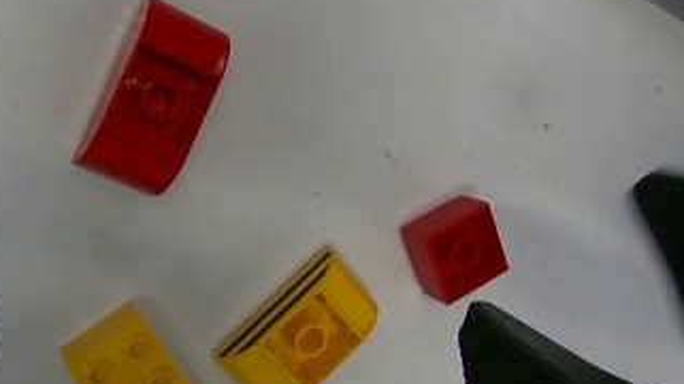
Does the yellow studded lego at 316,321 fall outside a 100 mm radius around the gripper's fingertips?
yes
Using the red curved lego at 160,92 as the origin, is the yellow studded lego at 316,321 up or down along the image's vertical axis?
down
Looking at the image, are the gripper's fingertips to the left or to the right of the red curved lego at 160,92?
right
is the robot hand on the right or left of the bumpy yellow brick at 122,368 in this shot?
right
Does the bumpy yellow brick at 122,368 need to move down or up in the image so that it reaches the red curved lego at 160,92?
up
